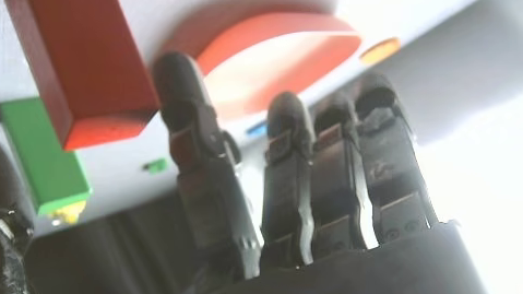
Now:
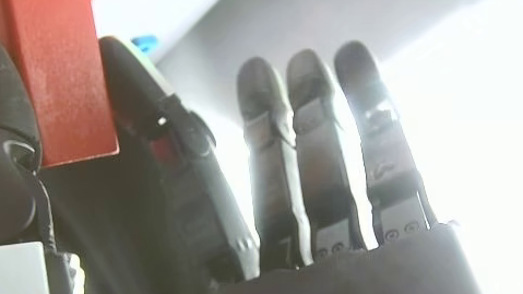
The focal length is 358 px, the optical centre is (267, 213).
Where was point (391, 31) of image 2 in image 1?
[449, 123]
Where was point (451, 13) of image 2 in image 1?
[494, 114]
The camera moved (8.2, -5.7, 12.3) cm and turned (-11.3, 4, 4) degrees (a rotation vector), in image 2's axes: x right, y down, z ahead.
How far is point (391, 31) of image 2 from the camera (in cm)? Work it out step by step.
Same point in image 1: (449, 123)
Lens distortion: small
Corrected for the turn = (449, 123) rotated by (11.3, -4, -4) degrees = (421, 35)
Disparity in x = 421 - 391 = 30 px
Pixels from centre = 421 - 267 = 154 px
Depth = (focal length * move right - pixels from centre * move ahead) / disparity = (358 * 8.2 - 154 * 12.3) / 30 = (2935.6 - 1894.2) / 30 = 1041.4 / 30 = 34.7 cm
